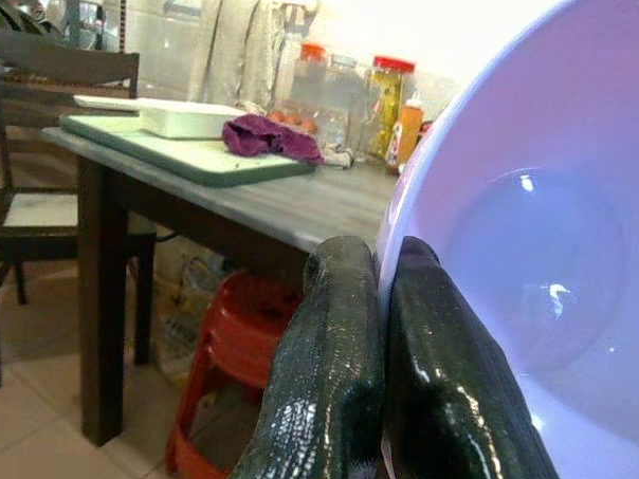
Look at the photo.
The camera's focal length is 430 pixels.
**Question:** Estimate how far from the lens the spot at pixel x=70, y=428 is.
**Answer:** 103.9 centimetres

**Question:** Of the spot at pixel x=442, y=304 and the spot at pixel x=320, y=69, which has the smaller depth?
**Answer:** the spot at pixel x=442, y=304

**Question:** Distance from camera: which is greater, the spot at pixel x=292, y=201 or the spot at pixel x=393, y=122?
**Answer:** the spot at pixel x=393, y=122

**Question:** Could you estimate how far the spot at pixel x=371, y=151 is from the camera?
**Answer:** 108.3 centimetres

